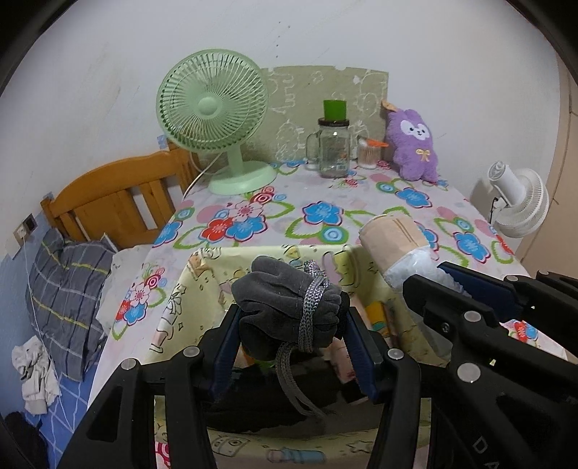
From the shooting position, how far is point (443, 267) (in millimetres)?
102

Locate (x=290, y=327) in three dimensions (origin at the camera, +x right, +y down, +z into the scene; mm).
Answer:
(0, 36, 103)

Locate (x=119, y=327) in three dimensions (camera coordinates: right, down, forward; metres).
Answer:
(-0.242, 0.105, 0.231)

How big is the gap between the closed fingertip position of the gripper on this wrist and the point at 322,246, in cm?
6.6

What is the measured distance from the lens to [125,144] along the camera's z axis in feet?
1.657

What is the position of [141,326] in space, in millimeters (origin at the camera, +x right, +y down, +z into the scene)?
(-200, 98, 235)

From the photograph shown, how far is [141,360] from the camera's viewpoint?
198 millimetres

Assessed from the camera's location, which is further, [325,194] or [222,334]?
[325,194]

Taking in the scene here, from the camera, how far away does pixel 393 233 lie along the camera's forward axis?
0.383 feet

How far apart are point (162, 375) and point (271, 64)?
63.4 centimetres

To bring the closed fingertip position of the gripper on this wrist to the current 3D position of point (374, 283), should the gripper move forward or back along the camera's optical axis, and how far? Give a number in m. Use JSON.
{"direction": "forward", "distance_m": 0.061}

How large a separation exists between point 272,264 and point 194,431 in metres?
0.087

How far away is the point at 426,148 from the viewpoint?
17.53 inches

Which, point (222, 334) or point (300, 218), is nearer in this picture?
point (222, 334)

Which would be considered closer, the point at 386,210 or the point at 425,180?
the point at 386,210

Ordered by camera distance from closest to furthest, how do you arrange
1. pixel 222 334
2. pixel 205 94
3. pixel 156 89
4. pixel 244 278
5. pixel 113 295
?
pixel 222 334 < pixel 244 278 < pixel 205 94 < pixel 113 295 < pixel 156 89

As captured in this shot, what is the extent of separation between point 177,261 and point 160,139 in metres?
0.452

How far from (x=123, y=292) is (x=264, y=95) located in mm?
491

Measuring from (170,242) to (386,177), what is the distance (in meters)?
0.506

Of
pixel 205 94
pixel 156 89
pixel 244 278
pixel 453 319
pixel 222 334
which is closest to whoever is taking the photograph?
pixel 453 319

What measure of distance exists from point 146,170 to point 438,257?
0.773 metres

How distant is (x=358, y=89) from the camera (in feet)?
1.507

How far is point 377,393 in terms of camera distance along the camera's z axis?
0.202 ft

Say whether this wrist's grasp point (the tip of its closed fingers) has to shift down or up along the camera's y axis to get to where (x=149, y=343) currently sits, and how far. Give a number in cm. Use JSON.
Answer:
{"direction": "down", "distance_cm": 7.8}

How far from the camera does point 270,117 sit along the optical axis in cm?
51.9

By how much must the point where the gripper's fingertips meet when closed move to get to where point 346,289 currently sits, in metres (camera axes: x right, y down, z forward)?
(0.051, -0.001, 0.068)

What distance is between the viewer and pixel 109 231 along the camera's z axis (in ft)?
2.269
